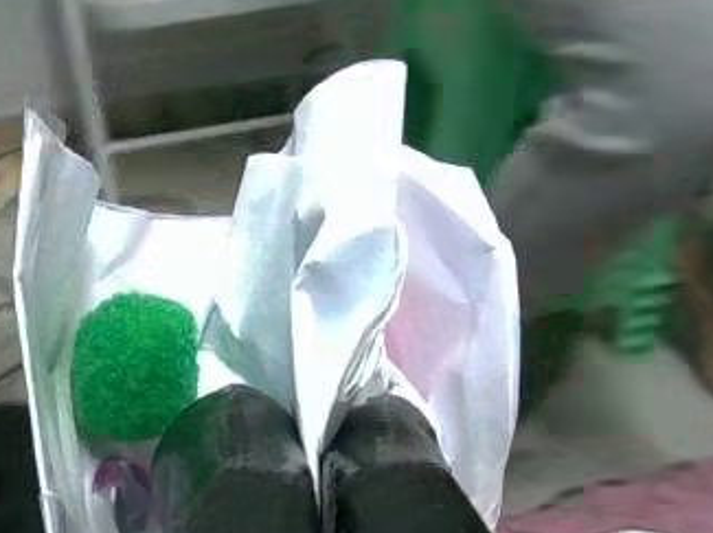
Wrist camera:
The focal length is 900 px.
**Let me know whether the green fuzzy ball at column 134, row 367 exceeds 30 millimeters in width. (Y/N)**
N

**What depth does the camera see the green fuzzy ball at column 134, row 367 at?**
112 millimeters

